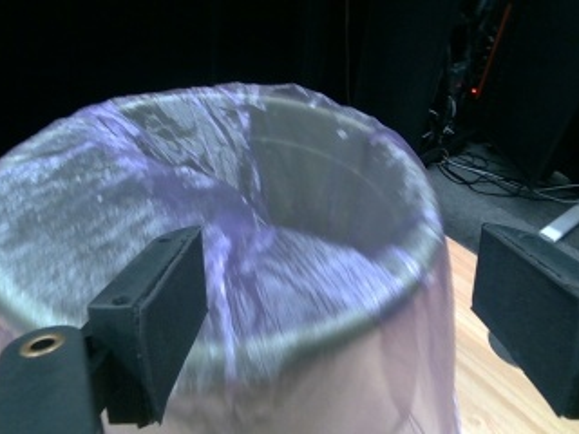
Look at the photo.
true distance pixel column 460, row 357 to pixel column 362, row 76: 1.47 metres.
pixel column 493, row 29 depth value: 1.71 metres.
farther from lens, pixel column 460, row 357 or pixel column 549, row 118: Pixel column 549, row 118.
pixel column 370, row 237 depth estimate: 0.25 metres.
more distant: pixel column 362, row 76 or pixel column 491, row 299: Pixel column 362, row 76.
